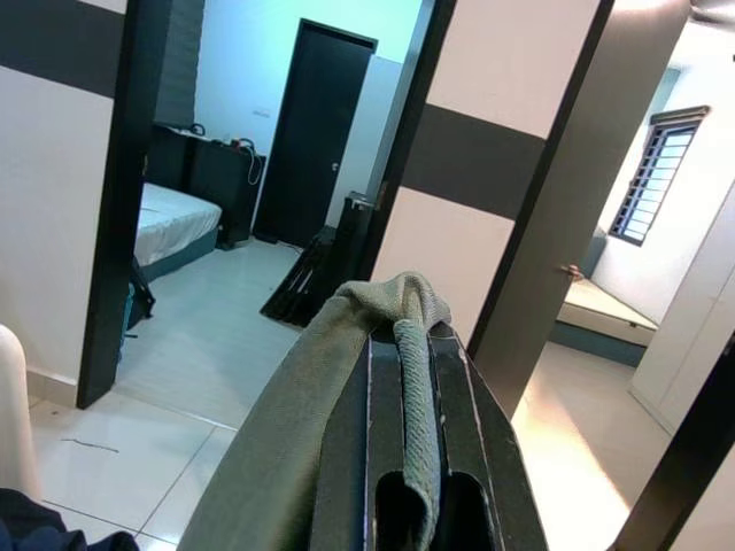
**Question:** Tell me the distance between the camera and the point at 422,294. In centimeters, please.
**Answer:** approx. 10.4 cm

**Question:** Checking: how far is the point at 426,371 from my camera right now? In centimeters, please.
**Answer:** approx. 8.1 cm

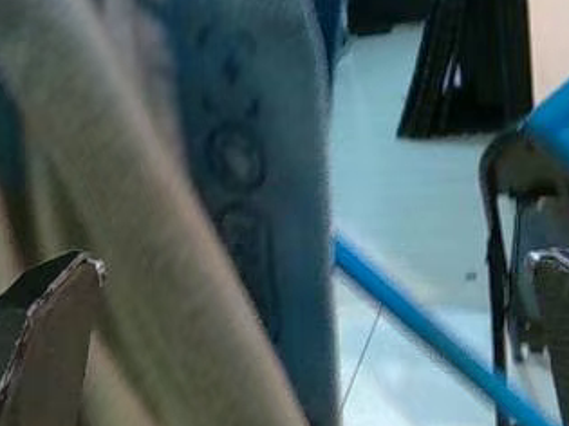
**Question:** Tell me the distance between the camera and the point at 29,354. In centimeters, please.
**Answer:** approx. 8.2 cm

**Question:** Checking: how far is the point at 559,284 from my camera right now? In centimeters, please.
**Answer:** approx. 10.4 cm

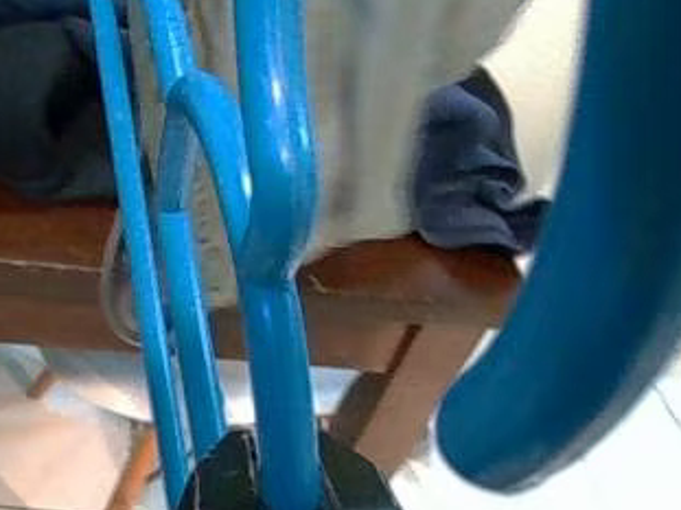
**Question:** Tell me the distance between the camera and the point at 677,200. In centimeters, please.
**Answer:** approx. 5.1 cm

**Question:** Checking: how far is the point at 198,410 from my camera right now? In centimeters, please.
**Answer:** approx. 12.9 cm

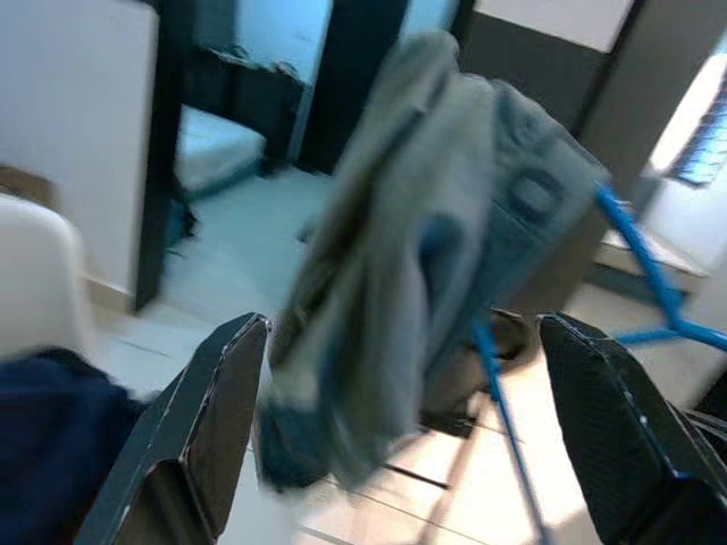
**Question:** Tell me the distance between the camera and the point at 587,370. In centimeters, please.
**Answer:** approx. 8.7 cm

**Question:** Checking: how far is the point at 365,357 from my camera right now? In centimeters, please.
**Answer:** approx. 19.5 cm

